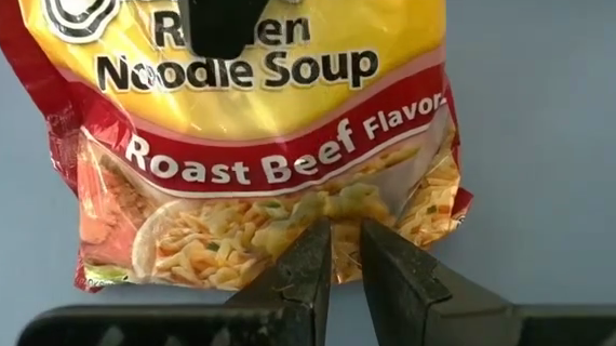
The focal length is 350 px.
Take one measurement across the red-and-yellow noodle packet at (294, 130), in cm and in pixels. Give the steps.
Real span: about 12.6 cm
Edges: (48, 132), (457, 129)
Span in pixels = sqrt((457 - 48)^2 + (132 - 129)^2) = 409 px
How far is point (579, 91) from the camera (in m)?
0.13
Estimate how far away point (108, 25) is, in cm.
8.4
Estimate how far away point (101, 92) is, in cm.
9.0
